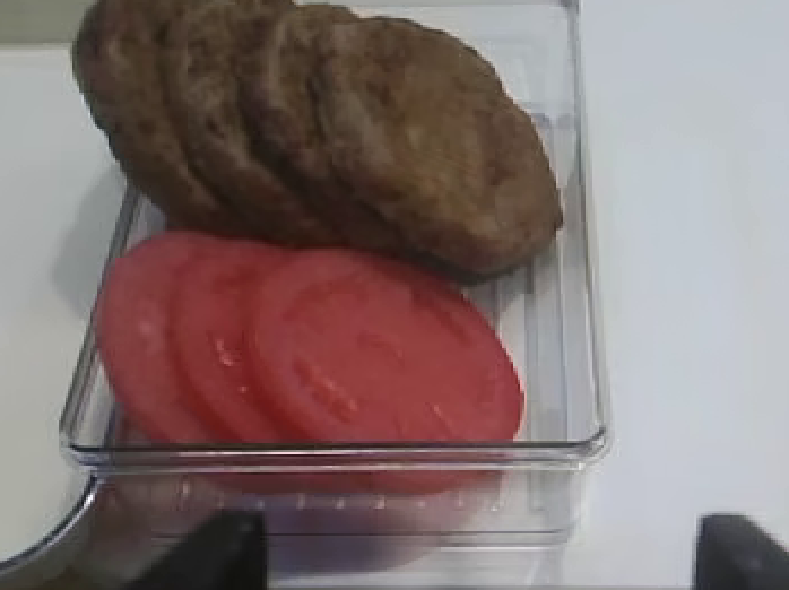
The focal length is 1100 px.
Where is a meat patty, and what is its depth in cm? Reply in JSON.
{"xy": [428, 141], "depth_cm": 33.2}
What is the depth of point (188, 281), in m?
0.298
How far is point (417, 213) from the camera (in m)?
0.317
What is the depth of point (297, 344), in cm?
28.9
